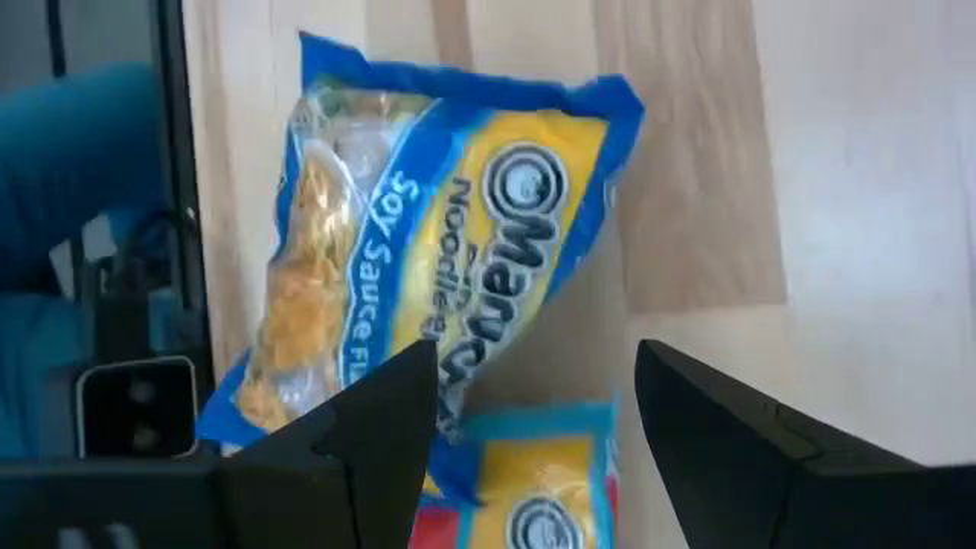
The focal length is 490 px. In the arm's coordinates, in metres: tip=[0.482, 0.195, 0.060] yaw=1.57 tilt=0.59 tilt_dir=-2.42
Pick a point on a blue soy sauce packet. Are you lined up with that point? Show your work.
Blue soy sauce packet: at (444, 229)
Where the gripper would land: (595, 345)
Gap right in the picture ~ -0.030 m
Gap up in the picture ~ 0.034 m
Picture right, in the arm's axes = (cos(yaw), sin(yaw)) = (cos(1.57), sin(1.57)) = (0.001, 1.000)
Picture up, in the arm's axes = (-sin(yaw), cos(yaw)) = (-1.000, 0.001)
Move = gap right * picture right + gap up * picture up = -0.030 * (0.001, 1.000) + 0.034 * (-1.000, 0.001) = (-0.034, -0.030) m
Goal = tip + move = (0.482, 0.195) + (-0.034, -0.030) = (0.448, 0.165) m
Distance to move = sqrt((-0.034)**2 + (-0.030)**2) = 0.045 m
Lined up (within 0.02 m)? 0.045 >= 0.02, so no
